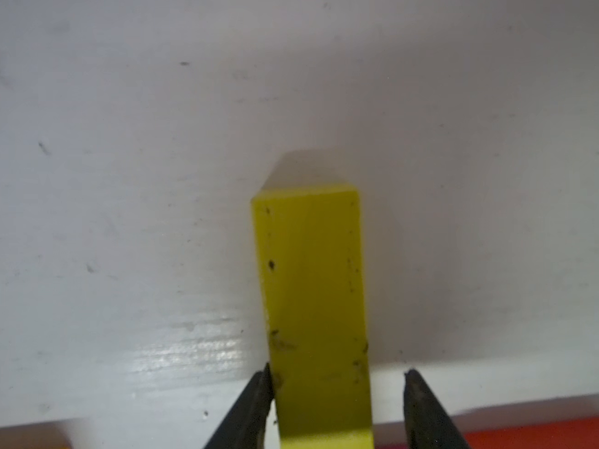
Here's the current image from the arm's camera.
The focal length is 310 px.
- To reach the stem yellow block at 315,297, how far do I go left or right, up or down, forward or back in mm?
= left 4, then up 31, then forward 3
